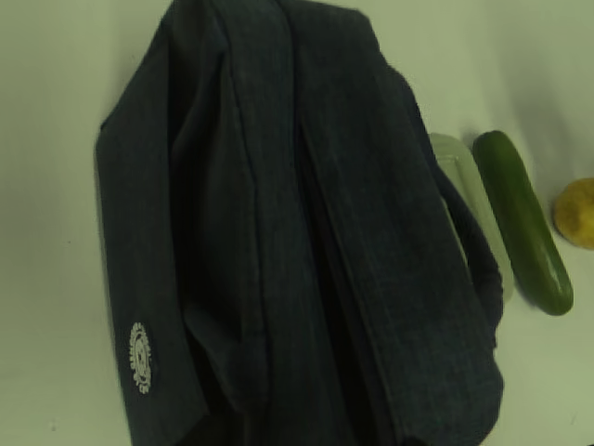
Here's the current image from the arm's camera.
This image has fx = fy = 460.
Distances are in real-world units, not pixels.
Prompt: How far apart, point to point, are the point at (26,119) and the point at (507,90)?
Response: They're about 47.8 cm apart.

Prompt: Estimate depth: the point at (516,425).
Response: About 41.0 cm from the camera.

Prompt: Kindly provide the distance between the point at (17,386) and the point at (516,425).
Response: Somewhere around 40.0 cm.

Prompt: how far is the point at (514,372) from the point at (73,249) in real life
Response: 39.2 cm

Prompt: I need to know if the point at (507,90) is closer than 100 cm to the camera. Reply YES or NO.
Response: YES.

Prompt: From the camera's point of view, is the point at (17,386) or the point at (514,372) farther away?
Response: Looks like the point at (514,372).

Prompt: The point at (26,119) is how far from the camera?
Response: The depth is 34.9 cm.

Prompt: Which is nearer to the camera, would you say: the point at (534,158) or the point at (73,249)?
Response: The point at (73,249).

